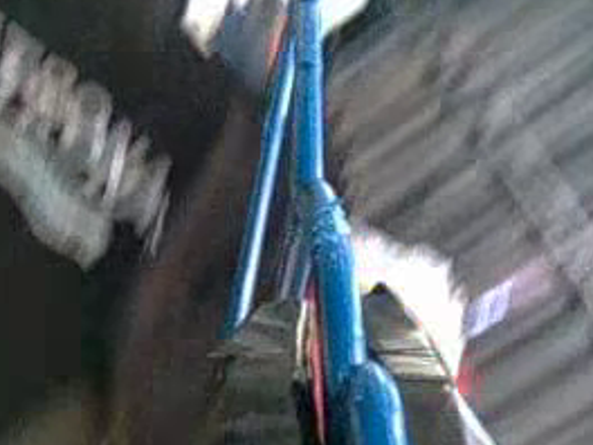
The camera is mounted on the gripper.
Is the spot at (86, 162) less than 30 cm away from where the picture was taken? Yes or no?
no
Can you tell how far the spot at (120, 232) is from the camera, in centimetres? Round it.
63
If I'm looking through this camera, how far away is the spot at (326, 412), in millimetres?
79
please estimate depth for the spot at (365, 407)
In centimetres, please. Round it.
7
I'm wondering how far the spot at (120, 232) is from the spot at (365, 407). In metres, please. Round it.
0.57
